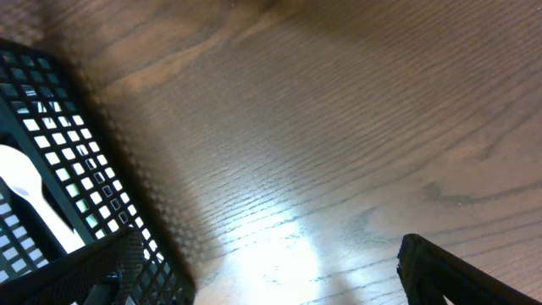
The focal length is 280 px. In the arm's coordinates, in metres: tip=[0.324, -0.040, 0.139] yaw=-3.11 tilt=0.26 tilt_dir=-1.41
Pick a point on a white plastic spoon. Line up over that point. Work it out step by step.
White plastic spoon: at (19, 174)
Spot straight below the gripper: (275, 161)
Offset right in the picture ≈ -0.229 m
Offset up in the picture ≈ -0.012 m
Picture right, in the arm's axes = (cos(yaw), sin(yaw)) = (cos(-3.11), sin(-3.11)) = (-1.000, -0.032)
Picture up, in the arm's axes = (-sin(yaw), cos(yaw)) = (0.032, -1.000)
Move = offset right × picture right + offset up × picture up = -0.229 × (-1.000, -0.032) + (-0.012) × (0.032, -1.000) = (0.229, 0.019) m
Target = tip + move = (0.324, -0.040) + (0.229, 0.019) = (0.553, -0.021) m
Length of the move = √(0.229² + 0.019²) = 0.230 m
Lined up before the move (within 0.02 m)? 0.230 ≥ 0.02, so no
